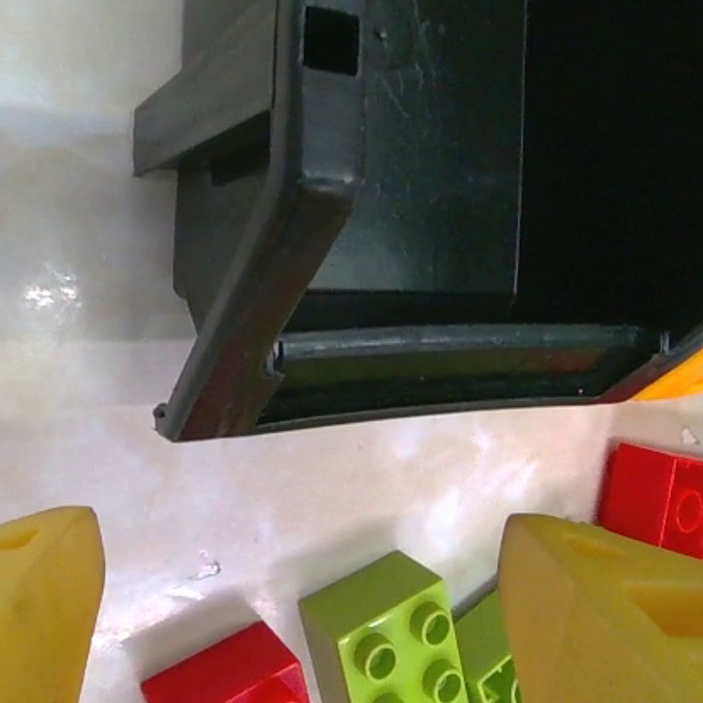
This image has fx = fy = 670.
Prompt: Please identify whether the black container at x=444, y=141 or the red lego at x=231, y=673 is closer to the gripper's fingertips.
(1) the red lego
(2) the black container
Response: (1) the red lego

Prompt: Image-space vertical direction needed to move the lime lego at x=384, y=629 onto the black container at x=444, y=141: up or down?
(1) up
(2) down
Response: (1) up

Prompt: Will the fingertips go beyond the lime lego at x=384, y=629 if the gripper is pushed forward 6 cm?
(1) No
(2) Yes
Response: (2) Yes

